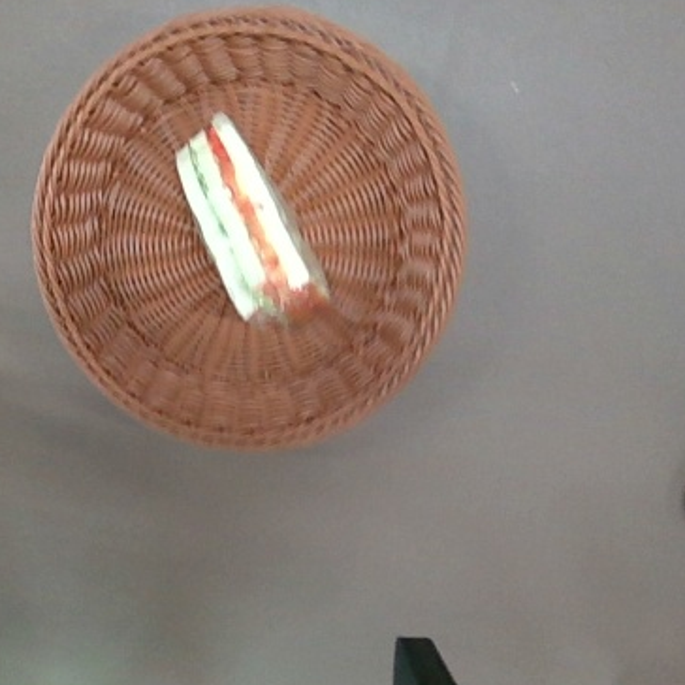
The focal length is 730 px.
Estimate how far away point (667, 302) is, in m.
0.543
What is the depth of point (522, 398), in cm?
57.3
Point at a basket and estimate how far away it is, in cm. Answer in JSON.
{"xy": [104, 311], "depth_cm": 54.6}
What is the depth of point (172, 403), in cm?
54.9
